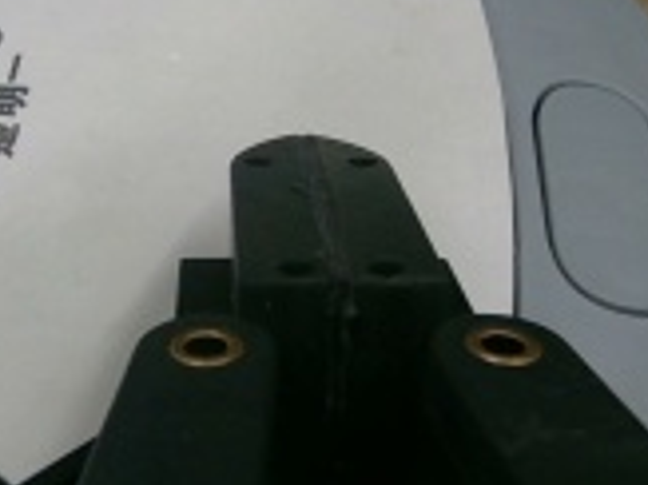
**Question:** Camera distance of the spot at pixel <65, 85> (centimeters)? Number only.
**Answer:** 13.0

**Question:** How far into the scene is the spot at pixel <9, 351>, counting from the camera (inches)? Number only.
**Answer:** 4.2

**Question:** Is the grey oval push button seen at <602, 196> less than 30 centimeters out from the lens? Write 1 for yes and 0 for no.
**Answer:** 1

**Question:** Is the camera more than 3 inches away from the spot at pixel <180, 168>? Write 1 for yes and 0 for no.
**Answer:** 1

